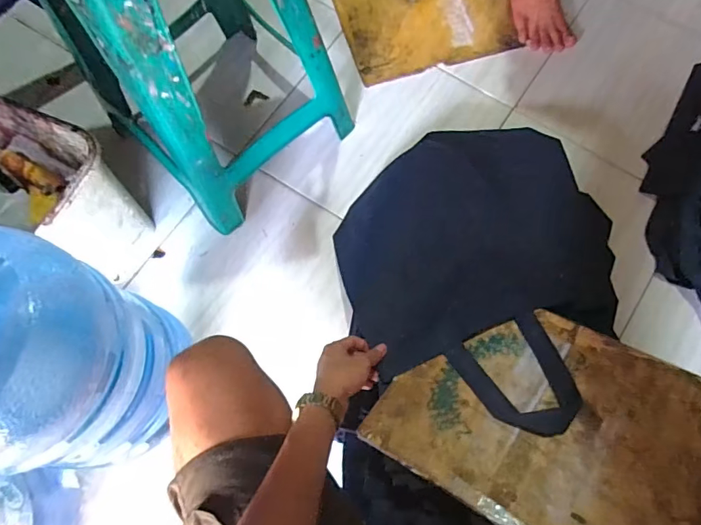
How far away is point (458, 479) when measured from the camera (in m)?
0.50

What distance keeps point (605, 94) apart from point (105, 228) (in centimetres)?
98.2

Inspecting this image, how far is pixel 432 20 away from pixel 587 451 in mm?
932

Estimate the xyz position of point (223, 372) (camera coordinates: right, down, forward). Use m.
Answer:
(-0.145, 0.131, 0.553)

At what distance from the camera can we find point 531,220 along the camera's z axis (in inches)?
29.51

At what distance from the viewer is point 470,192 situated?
0.80 meters

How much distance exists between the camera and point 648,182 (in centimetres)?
89.4

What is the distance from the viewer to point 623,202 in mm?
879

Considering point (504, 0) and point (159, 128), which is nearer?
point (159, 128)

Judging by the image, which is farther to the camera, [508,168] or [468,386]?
[508,168]

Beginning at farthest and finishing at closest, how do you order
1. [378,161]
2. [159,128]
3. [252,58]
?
1. [252,58]
2. [378,161]
3. [159,128]

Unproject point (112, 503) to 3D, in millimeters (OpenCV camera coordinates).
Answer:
(-391, 404, 787)

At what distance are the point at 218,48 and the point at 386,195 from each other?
1.715 ft

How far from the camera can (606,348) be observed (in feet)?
1.88

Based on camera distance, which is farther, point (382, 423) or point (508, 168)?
point (508, 168)

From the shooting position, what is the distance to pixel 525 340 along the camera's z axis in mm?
599

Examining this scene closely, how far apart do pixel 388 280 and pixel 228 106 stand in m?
0.55

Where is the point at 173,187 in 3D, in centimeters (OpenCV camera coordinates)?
(-32.7, -13.6, 95.0)

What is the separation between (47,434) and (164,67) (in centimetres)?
44.3

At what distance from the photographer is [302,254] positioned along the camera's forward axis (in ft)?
2.93

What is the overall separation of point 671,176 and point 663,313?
28.1cm

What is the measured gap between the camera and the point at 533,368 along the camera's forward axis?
0.57 meters

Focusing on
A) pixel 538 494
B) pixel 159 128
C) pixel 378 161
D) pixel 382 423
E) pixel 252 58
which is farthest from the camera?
pixel 252 58
